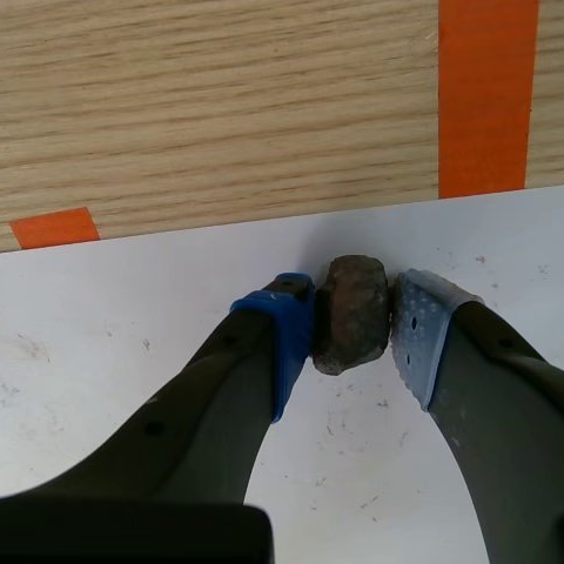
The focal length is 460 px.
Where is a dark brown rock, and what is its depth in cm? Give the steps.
Position in the image: (350, 337)
Edges: (315, 313), (389, 317)
Span in the image = sqrt((389 - 315)^2 + (317 - 313)^2) = 74 px
Real span: about 2.0 cm
Depth = focal length * real span / span in the image = 460 * 2.0 / 74 = 12.4 cm
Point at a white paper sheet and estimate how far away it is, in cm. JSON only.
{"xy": [55, 340], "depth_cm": 12.5}
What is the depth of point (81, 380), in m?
0.130
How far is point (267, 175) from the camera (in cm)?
10.6
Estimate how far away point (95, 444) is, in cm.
14.1
